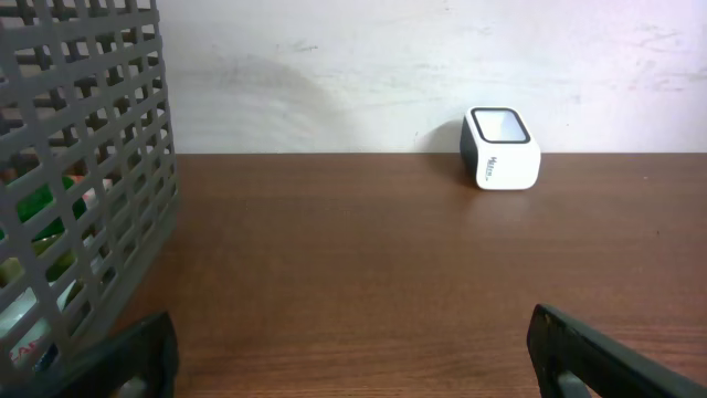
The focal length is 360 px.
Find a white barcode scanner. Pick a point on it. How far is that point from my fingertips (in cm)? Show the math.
Where the fingertips would meet: pixel (351, 327), depth ~ 9.5 cm
White barcode scanner: pixel (499, 147), depth ~ 50.1 cm
Forward = object depth - fingertip depth = 50.1 - 9.5 = 40.6 cm
Right of the fingertips ~ 20.4 cm
Down from the fingertips ~ -10.7 cm
Distance = sqrt(forward**2 + right**2 + down**2) = sqrt(40.6**2 + 20.4**2 + (-10.7)**2) = 46.7 cm
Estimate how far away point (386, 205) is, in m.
0.481
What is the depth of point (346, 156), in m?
0.613
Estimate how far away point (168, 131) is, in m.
0.373
